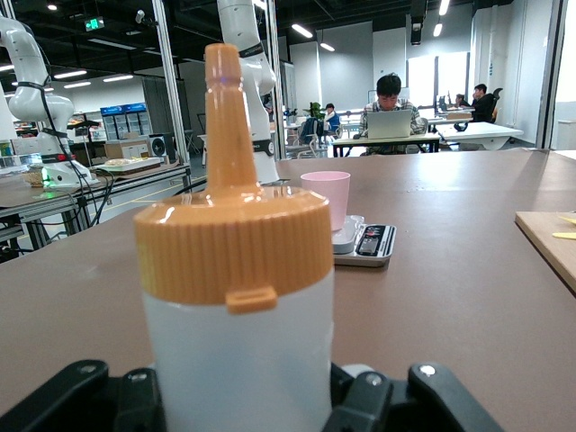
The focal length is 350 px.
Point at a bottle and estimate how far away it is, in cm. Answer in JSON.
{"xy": [238, 352], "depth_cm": 7.7}
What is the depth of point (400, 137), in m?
2.71
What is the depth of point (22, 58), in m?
1.38
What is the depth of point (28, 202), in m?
1.29
